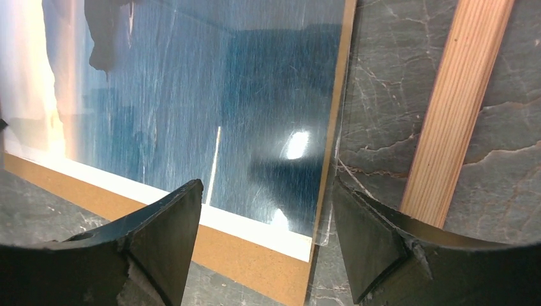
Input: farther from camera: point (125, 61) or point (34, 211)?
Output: point (34, 211)
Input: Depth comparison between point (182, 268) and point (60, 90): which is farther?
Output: point (60, 90)
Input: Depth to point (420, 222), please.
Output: 8.6 centimetres
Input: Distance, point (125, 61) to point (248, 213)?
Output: 15.6 centimetres
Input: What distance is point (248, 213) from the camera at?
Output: 18.2 centimetres
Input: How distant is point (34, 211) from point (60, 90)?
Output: 16.5 centimetres
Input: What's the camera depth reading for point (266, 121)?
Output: 16.8 centimetres
